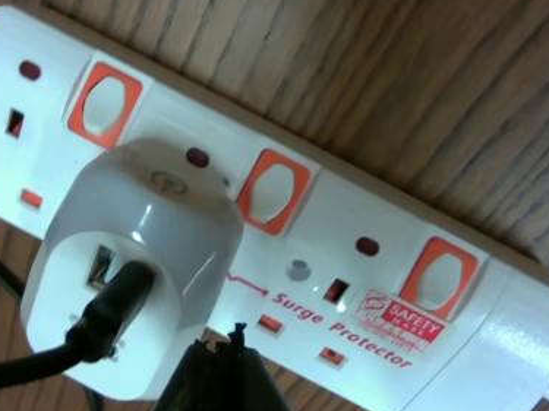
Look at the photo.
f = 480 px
The spot at (217, 262) appears at a camera distance of 11.6 centimetres.
The depth of the spot at (24, 76) is 13.0 centimetres.
The vector from the spot at (0, 81) to the spot at (217, 262) has a length of 8.4 centimetres.
distance from the spot at (138, 9) to the spot at (24, 76) is roughly 4.0 centimetres
The spot at (164, 271) and the spot at (224, 126) differ in depth, and the closer of them is the spot at (164, 271).
The estimated depth of the spot at (444, 47) from the camera is 13.9 centimetres.
Judging by eye, the spot at (0, 81) is 13.1 centimetres from the camera.
